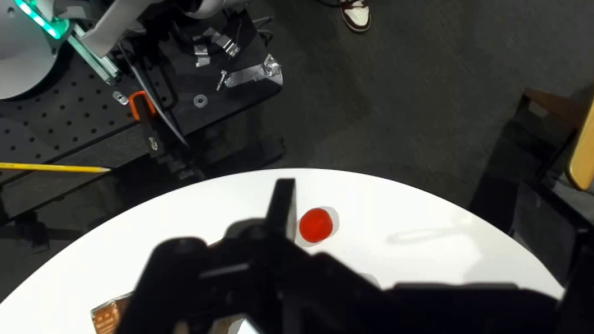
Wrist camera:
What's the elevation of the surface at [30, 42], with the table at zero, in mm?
59 millimeters

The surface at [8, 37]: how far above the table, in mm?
89 millimeters

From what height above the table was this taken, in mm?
576 millimeters

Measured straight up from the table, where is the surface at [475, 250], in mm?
0 millimeters

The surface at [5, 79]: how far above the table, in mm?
52 millimeters

